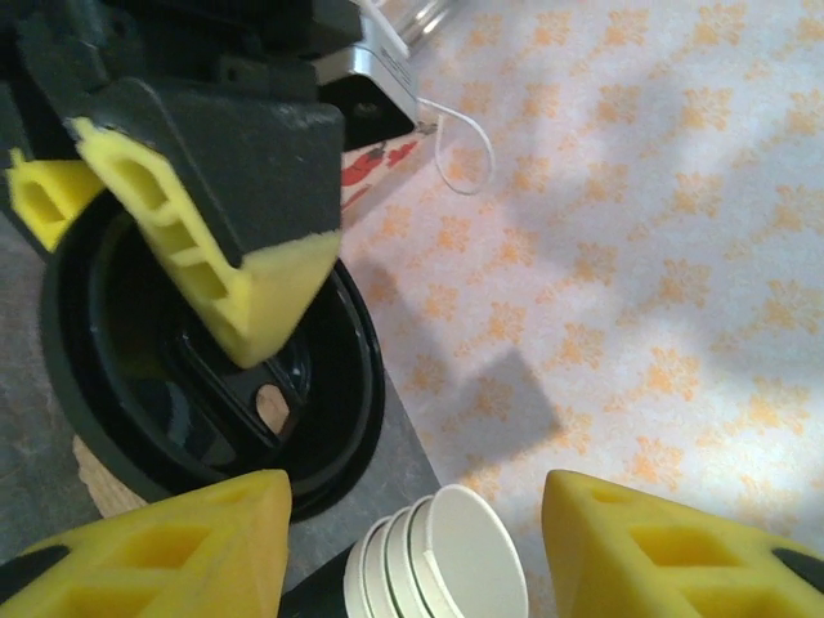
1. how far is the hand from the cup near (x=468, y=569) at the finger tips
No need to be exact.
About 8in
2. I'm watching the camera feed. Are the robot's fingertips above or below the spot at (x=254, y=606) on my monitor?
Above
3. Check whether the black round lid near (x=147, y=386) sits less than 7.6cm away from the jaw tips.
Yes
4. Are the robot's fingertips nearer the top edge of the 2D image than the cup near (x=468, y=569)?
Yes
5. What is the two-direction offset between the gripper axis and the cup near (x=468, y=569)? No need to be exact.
1in to the right / 7in down
